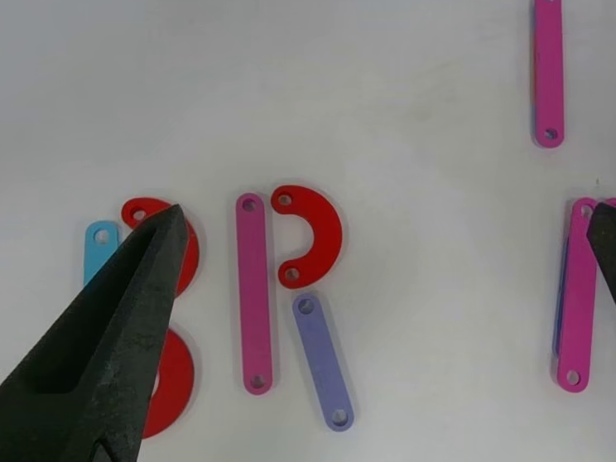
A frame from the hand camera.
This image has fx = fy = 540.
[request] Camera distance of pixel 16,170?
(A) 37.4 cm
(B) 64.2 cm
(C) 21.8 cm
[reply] A
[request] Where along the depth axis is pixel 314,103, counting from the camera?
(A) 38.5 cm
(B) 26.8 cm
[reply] A
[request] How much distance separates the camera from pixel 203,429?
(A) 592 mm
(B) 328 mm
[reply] B
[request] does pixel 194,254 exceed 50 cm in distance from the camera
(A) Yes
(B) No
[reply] B
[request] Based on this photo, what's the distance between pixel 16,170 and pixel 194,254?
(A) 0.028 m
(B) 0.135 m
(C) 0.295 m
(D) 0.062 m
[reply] B
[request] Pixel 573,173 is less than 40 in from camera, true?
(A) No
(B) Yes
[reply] B
